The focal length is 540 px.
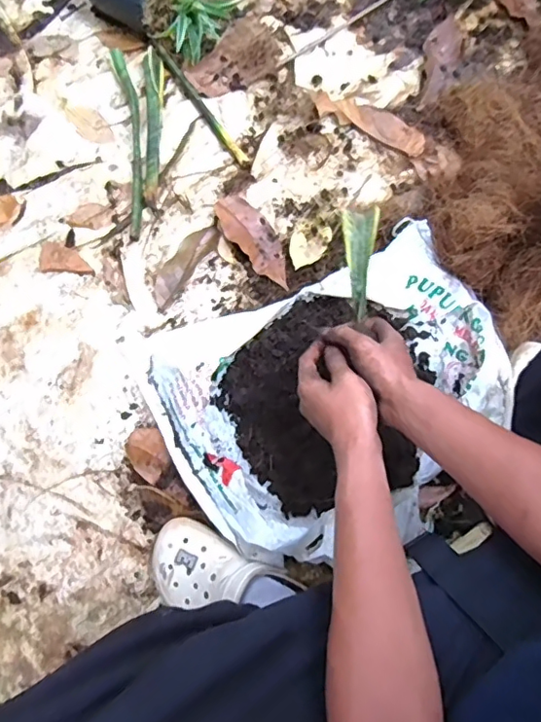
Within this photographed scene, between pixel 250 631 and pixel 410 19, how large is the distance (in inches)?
35.49

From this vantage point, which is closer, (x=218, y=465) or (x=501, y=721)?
(x=501, y=721)

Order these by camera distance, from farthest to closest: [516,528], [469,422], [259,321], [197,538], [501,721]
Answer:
[259,321] → [197,538] → [469,422] → [516,528] → [501,721]

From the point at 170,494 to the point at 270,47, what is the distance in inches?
26.26

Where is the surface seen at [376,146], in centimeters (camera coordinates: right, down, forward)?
(15.8, -32.2, 81.2)

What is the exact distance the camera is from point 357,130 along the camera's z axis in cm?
81.5

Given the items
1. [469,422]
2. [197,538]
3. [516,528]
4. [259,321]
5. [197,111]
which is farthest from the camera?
[197,111]

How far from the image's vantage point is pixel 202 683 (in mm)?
354

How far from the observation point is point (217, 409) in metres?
0.716

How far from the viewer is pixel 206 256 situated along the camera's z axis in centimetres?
76.0

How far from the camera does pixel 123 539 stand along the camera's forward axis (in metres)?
0.684

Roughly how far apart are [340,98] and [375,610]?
2.393 feet

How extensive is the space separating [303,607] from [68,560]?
0.387m

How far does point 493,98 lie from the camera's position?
753 millimetres

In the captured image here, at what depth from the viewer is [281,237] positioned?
770 millimetres

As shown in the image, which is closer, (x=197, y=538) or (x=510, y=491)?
(x=510, y=491)

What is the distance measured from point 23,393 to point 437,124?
2.294 feet

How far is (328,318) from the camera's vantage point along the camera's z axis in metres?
0.713

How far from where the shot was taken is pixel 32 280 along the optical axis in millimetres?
743

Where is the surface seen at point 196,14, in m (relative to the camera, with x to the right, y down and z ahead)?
(-0.110, -0.515, 0.804)

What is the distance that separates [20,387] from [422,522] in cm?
54.2

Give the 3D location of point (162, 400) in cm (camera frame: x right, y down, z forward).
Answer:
(-14.0, 5.1, 70.0)

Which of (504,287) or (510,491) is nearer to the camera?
(510,491)
